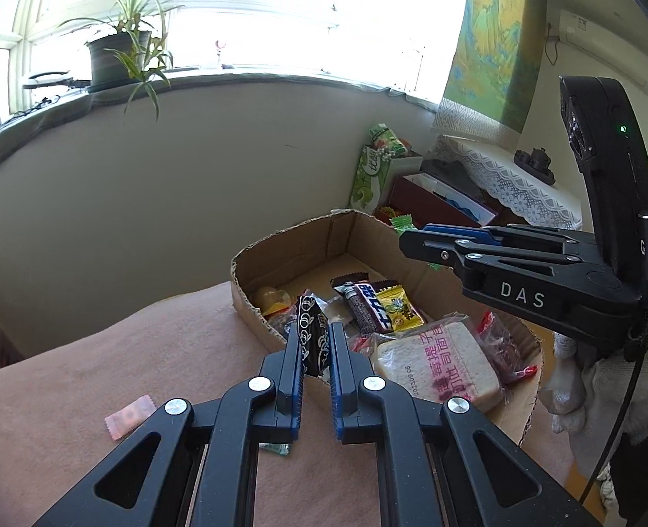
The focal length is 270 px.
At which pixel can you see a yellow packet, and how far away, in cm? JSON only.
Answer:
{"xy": [399, 309], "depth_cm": 23.9}

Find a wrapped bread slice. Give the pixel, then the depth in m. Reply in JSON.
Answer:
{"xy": [436, 365], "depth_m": 0.185}

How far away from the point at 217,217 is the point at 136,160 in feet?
0.841

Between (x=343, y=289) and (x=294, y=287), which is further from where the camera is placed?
(x=294, y=287)

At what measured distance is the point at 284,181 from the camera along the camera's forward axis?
70.4cm

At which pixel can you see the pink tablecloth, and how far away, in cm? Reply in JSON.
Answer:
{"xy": [99, 365], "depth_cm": 16.9}

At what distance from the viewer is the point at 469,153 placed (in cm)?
92.8

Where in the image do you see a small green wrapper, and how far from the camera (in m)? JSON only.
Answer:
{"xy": [274, 448], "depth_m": 0.160}

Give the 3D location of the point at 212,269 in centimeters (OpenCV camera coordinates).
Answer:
(-31.0, 1.7, 71.7)

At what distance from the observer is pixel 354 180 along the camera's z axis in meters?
0.869

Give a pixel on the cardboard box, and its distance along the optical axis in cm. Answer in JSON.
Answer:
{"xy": [295, 231], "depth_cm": 25.9}

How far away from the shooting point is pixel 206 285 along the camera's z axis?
2.417 ft

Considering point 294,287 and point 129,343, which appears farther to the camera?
point 294,287

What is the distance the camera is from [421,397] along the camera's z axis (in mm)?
163

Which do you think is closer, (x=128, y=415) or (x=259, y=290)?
(x=128, y=415)

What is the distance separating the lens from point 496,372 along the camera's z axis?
0.192 metres

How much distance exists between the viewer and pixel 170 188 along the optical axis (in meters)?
0.508

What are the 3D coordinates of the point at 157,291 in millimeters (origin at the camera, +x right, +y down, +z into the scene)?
(-446, 76, 632)

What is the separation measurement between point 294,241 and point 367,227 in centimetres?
8.8

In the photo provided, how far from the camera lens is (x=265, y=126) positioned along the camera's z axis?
0.568 meters

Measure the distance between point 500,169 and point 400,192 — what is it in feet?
1.523

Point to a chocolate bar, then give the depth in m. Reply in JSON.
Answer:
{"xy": [363, 305], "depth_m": 0.245}

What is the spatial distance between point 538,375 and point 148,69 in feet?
1.881
